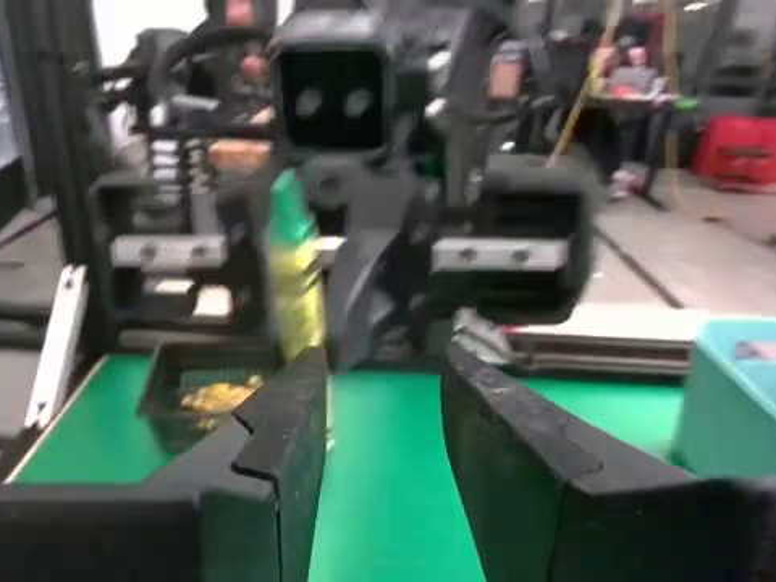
[request] To aim at the small blue-grey plastic bin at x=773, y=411, where should the TCP go, across and up or down? Report lengths in m.
[reply] Jog 0.273m to the right and 0.141m down.
[request] How far does the small blue-grey plastic bin lie from the point of view of this shot? Report lengths in m.
[reply] Somewhere near 0.342m.
